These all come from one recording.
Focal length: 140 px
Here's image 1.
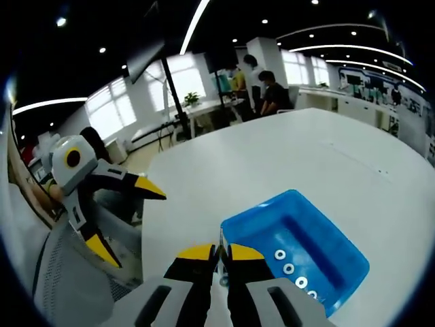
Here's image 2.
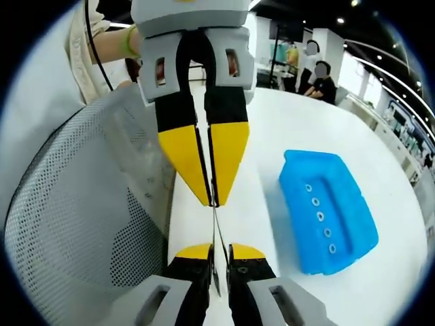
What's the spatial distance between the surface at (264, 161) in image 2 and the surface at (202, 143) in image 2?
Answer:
122 mm
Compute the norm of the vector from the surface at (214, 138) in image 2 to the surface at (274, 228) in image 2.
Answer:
147 mm
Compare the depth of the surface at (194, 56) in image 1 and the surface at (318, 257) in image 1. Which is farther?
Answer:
The surface at (194, 56) in image 1
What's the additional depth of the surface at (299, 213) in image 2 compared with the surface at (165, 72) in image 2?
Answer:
83 mm
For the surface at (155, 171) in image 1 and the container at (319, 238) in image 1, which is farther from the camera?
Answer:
The surface at (155, 171) in image 1
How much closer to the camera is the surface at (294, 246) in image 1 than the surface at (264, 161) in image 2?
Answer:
78 mm
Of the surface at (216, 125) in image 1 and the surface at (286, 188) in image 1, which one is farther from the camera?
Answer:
The surface at (216, 125) in image 1
